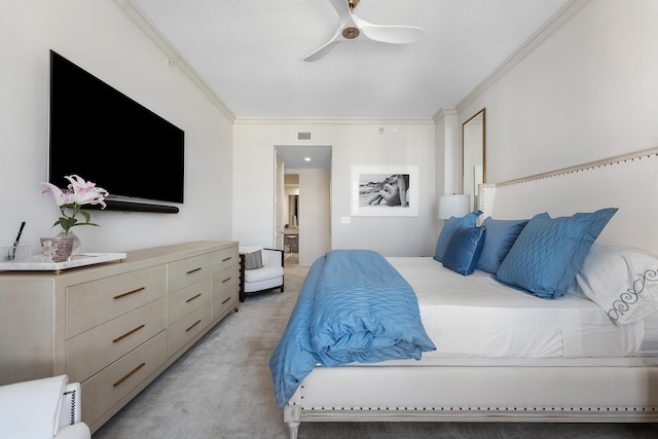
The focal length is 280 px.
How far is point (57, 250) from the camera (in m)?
1.233
